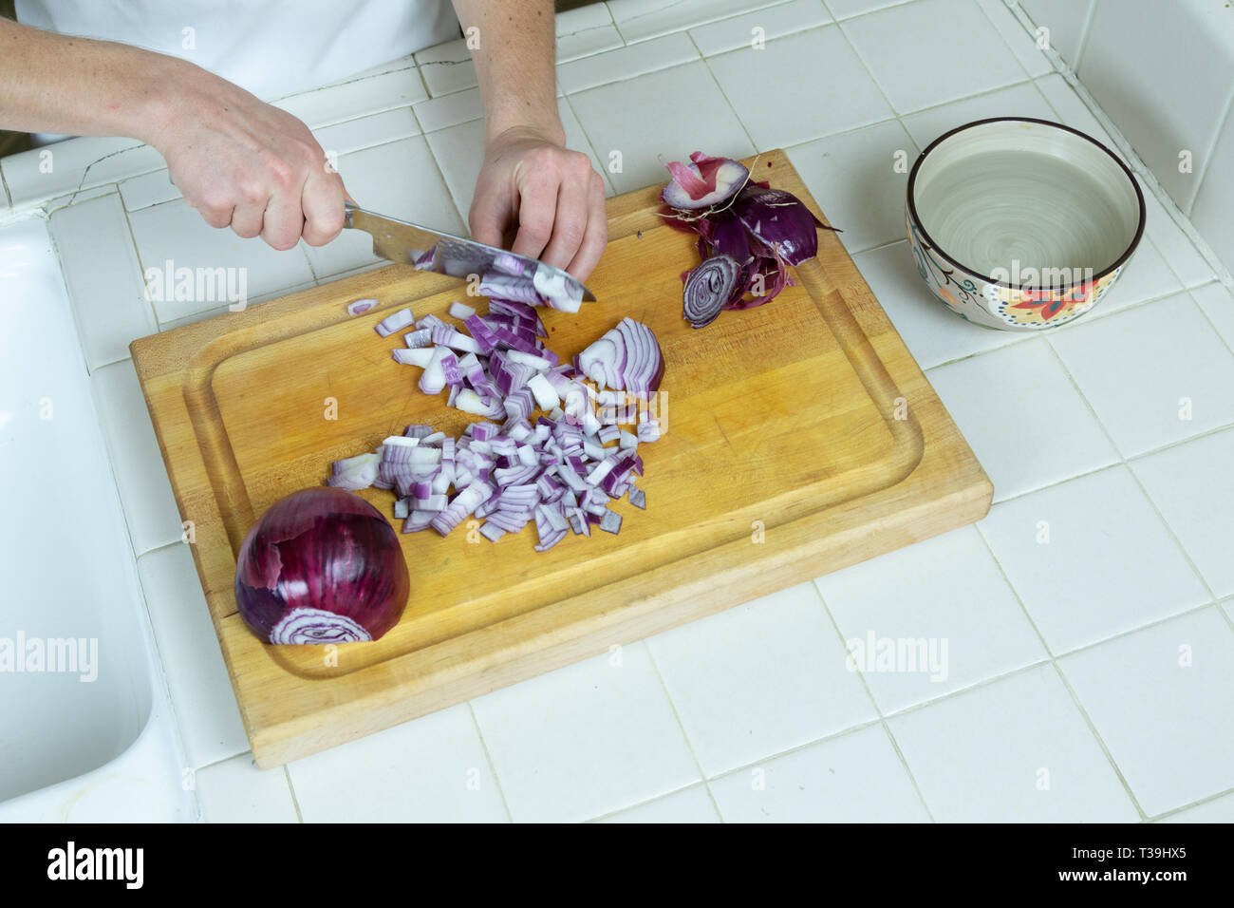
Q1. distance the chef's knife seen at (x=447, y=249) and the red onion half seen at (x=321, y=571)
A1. Somewhere around 21.7 centimetres.

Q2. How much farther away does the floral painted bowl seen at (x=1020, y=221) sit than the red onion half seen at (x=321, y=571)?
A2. 17.4 centimetres more distance.

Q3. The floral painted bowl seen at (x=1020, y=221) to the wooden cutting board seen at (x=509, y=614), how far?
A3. Just about 40.8 centimetres.

